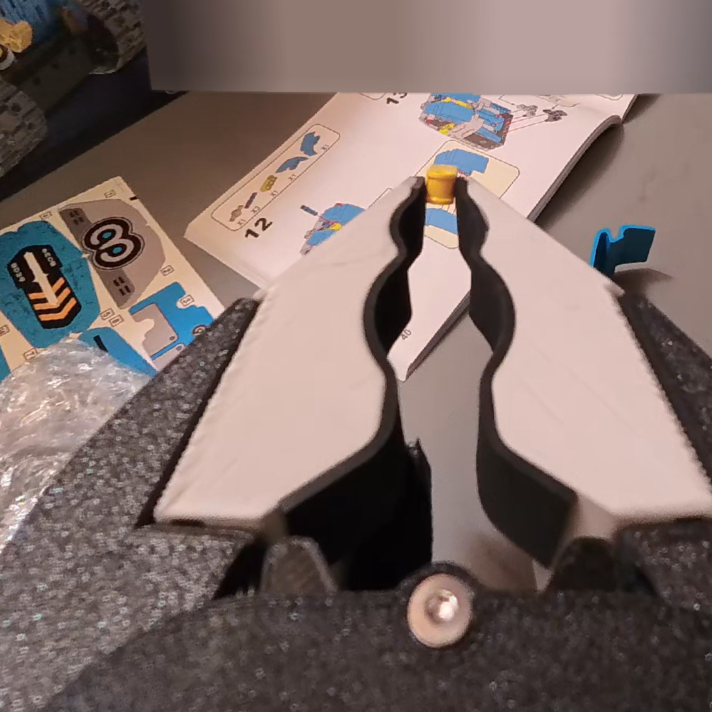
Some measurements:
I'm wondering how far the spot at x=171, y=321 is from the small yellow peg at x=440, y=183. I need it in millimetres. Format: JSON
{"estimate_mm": 142}

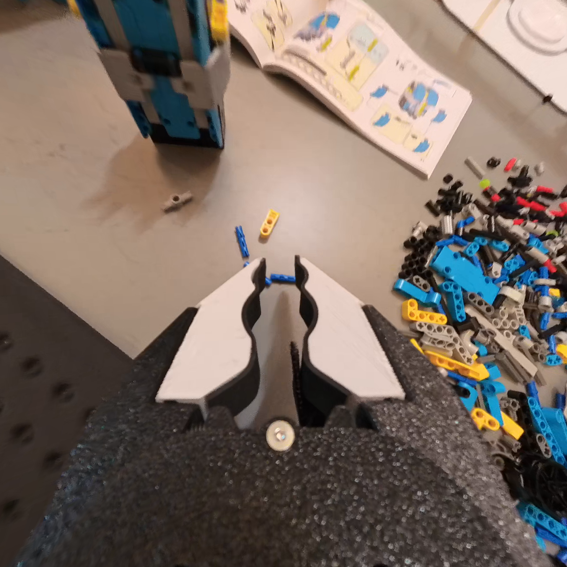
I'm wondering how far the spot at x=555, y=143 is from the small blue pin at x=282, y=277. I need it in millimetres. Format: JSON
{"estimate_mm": 341}

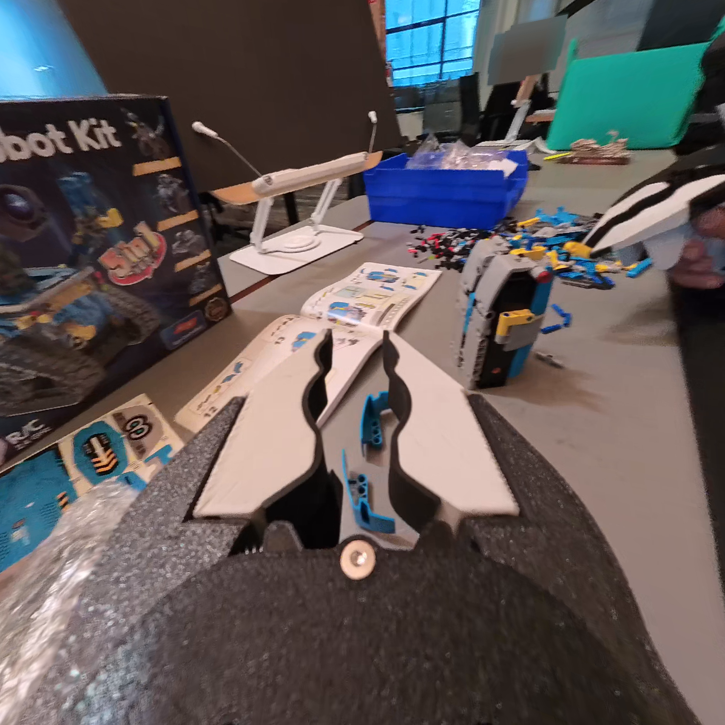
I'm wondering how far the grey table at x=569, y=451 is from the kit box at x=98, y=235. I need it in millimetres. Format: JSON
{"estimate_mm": 411}

